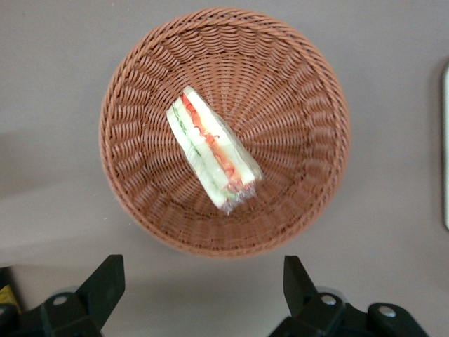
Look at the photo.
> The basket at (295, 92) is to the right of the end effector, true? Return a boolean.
true
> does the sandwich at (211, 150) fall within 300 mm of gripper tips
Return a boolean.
true
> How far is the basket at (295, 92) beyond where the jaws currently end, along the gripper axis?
8.0 in
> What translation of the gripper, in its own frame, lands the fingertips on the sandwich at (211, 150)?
left: 0.1 in, up: 2.2 in, forward: 4.7 in
